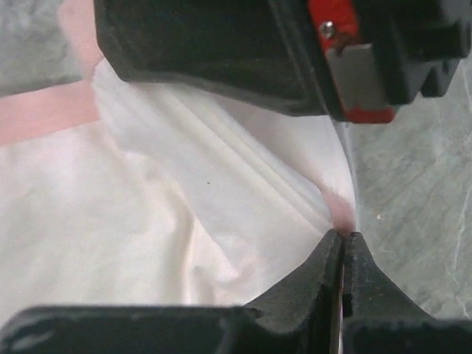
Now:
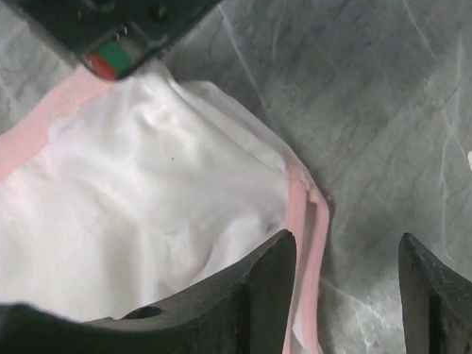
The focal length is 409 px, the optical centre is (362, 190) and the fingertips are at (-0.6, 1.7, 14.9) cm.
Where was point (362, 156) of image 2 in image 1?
[411, 186]
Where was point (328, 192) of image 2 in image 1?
[379, 212]
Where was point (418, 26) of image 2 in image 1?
[469, 94]
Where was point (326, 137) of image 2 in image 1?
[387, 164]
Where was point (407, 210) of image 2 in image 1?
[434, 237]
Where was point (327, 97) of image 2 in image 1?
[395, 131]
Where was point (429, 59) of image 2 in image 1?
out of view
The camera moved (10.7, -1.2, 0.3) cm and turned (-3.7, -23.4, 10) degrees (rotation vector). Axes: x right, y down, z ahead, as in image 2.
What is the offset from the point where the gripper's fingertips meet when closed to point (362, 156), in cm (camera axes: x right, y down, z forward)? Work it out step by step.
Same point in image 1: (411, 186)
Lens distortion: small
With the camera's turn undone = (411, 186) rotated by (3.7, 23.4, -10) degrees = (596, 131)
Parallax in x = 596 − 362 = 234 px
Pixels from centre = 596 − 362 = 234 px
Depth = (focal length × move right − pixels from centre × move ahead) ÷ parallax = (409 × 10.7 − 234 × 0.3) ÷ 234 = (4376.3 − 70.2) ÷ 234 = 4306.1 ÷ 234 = 18.4 cm
Right of the camera = (x − centre x) × depth ÷ focal length = (362 − 362) × 18.4 ÷ 409 = 0.0 cm
Down from the camera = (y − centre y) × depth ÷ focal length = (156 − 190) × 18.4 ÷ 409 = -1.5 cm
From the fingertips = (right, down, depth) − fingertips = (0.0, -1.5, 18.4) − (-0.6, 1.7, 14.9) = (0.6, -3.2, 3.5) cm
Between the fingers? no
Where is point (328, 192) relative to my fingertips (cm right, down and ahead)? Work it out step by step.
Same point in image 1: (379, 212)
Lens distortion: small
With the camera's turn undone = (379, 212) rotated by (3.7, 23.4, -10) degrees = (560, 167)
Parallax in x = 560 − 328 = 232 px
Pixels from centre = 560 − 362 = 198 px
Depth = (focal length × move right − pixels from centre × move ahead) ÷ parallax = (409 × 10.7 − 198 × 0.3) ÷ 232 = (4376.3 − 59.4) ÷ 232 = 4316.9 ÷ 232 = 18.6 cm
Right of the camera = (x − centre x) × depth ÷ focal length = (328 − 362) × 18.6 ÷ 409 = -1.5 cm
Down from the camera = (y − centre y) × depth ÷ focal length = (192 − 190) × 18.6 ÷ 409 = 0.1 cm
From the fingertips = (right, down, depth) − fingertips = (-1.5, 0.1, 18.6) − (-0.6, 1.7, 14.9) = (-0.9, -1.6, 3.7) cm
Between the fingers? no
